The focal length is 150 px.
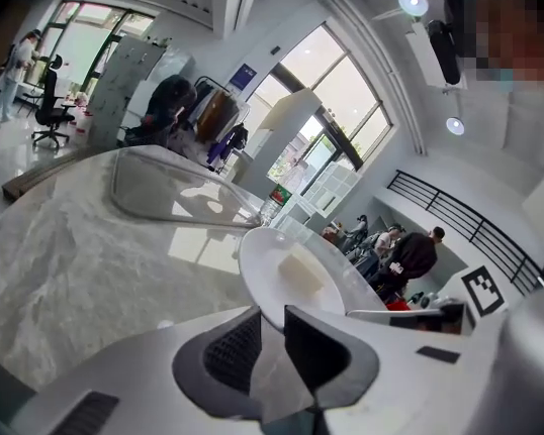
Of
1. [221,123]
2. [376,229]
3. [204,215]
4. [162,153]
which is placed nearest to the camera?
[204,215]

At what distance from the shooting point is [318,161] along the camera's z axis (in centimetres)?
374.8

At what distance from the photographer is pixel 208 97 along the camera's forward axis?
6.111ft

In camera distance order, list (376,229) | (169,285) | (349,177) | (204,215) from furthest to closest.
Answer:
(376,229) > (349,177) > (204,215) > (169,285)

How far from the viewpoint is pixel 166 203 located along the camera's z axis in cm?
23.9

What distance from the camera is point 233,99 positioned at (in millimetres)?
2197

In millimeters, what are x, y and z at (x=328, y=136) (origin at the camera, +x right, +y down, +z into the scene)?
(1386, -2035, 3480)

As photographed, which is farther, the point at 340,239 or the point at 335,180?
the point at 340,239

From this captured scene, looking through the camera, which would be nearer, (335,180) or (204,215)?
(204,215)

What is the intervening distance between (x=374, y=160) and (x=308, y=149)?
2.128 meters

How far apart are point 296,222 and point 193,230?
624 millimetres

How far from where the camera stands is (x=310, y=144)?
3.495m

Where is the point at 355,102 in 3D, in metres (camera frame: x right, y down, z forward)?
(2.160, -3.063, 3.225)

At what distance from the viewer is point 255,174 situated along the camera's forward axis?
5.948 ft

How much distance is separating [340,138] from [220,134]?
114.96 inches

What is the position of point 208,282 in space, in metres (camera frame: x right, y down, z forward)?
(-0.080, 0.081, 0.174)

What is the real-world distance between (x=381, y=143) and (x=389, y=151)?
1.248 feet

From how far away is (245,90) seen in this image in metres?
2.335

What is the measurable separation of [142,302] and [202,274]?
0.082 metres

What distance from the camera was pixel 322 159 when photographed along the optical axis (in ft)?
12.308

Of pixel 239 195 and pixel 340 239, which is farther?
pixel 340 239

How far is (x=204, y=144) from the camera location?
8.180 feet

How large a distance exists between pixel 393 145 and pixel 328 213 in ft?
11.514
